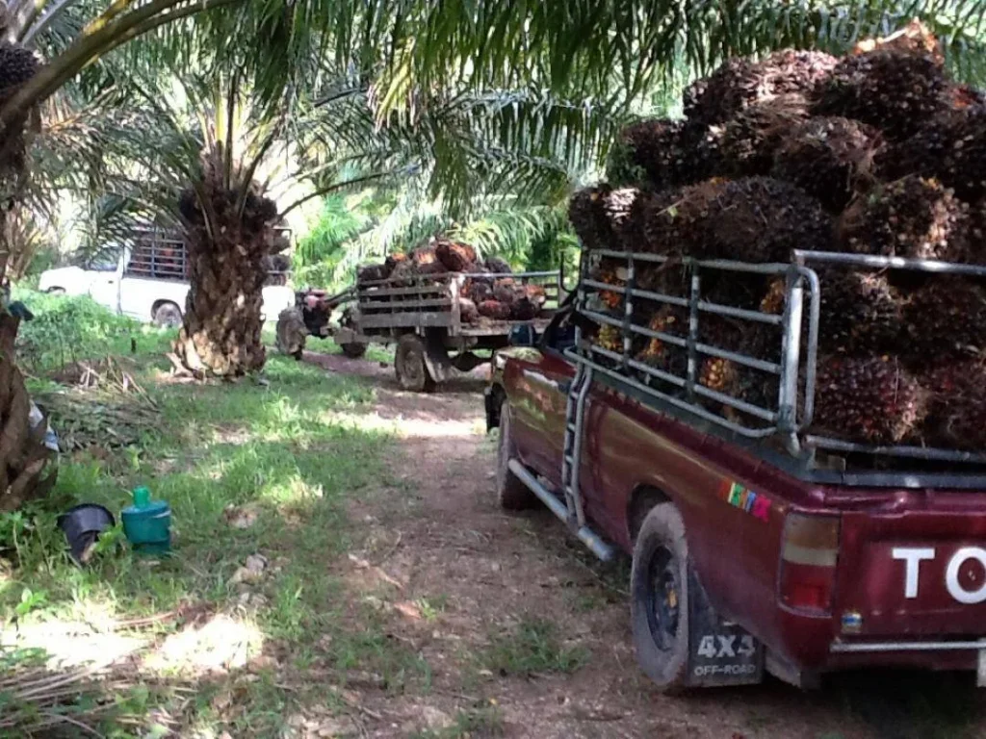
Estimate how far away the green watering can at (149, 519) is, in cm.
543.4
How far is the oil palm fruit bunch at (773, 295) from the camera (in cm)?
351.0
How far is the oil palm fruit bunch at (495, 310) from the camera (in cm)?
1194.5
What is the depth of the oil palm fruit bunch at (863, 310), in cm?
327.9
